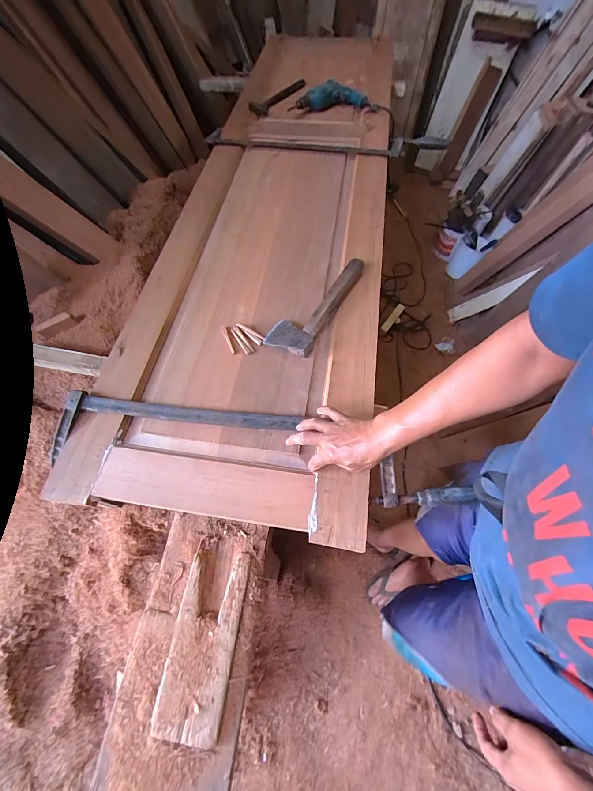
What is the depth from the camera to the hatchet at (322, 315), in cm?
76.7
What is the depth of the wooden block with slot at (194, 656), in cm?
53.9
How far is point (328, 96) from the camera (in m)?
1.22
